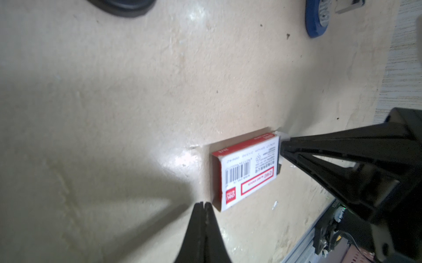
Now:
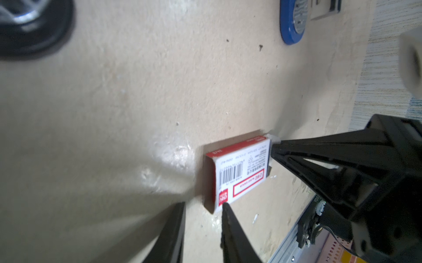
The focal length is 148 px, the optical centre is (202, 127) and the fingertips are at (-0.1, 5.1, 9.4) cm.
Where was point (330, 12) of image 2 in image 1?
[354, 4]
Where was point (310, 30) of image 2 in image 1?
[332, 25]
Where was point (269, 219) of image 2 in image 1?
[287, 213]
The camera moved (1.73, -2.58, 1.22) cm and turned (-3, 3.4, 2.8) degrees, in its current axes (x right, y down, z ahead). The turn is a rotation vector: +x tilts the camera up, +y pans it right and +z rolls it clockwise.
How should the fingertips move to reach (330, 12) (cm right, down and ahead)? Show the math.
In image 1: (354, 4)
Lens distortion: small
Corrected for the turn = (354, 4) rotated by (3, -3.4, -2.8) degrees = (337, -9)
Disparity in y = -9 − 12 = -21 px
Pixels from centre = -9 − 127 = -136 px
Depth = (focal length × move down − pixels from centre × move ahead) / disparity = (148 × (-2.58) − (-136) × 1.22) / (-21) = (-381.84 − (-165.92)) / (-21) = -215.92 / (-21) = 10.3 cm
Right of the camera ≈ 9.0 cm
Down from the camera ≈ -7.5 cm
Offset = (right, down, depth) − fingertips = (9.0, -7.5, 10.3) − (-0.1, 5.1, 9.4) = (9.1, -12.6, 0.9) cm
Between the fingers? no
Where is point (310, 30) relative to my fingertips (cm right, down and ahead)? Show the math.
In image 1: (332, 25)
Lens distortion: small, but non-square pixels can throw off triangulation
Depth ≈ 16.7 cm
Right of the camera ≈ 12.3 cm
Down from the camera ≈ -10.3 cm
Offset = (right, down, depth) − fingertips = (12.3, -10.3, 16.7) − (-0.1, 5.1, 9.4) = (12.4, -15.4, 7.3) cm
Between the fingers? no
